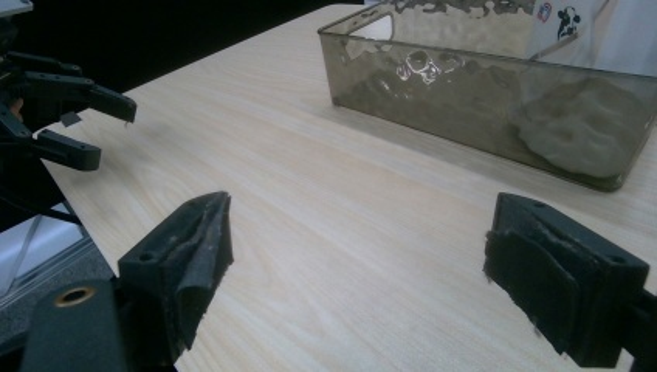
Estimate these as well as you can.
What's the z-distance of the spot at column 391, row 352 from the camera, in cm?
It's roughly 16.4cm from the lens.

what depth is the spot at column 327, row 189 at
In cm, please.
26.2cm from the camera.

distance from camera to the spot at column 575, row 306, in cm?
Close to 6.8cm.

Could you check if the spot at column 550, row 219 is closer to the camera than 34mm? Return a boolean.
false

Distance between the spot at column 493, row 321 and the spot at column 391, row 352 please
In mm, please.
I'd say 53mm.

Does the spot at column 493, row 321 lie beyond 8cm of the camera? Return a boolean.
true

